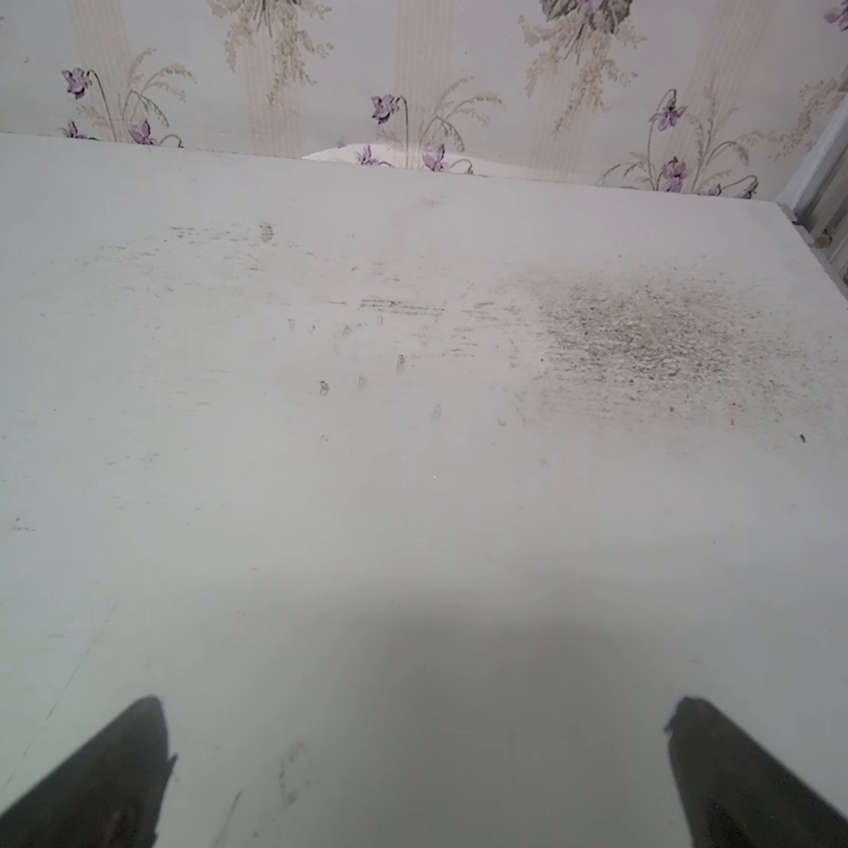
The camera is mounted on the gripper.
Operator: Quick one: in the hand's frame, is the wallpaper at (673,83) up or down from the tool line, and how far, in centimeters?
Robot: It's 12.8 cm up in the gripper's frame.
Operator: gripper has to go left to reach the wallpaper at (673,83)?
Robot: No.
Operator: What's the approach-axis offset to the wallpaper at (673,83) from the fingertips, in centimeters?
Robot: About 37.2 cm, forward only.
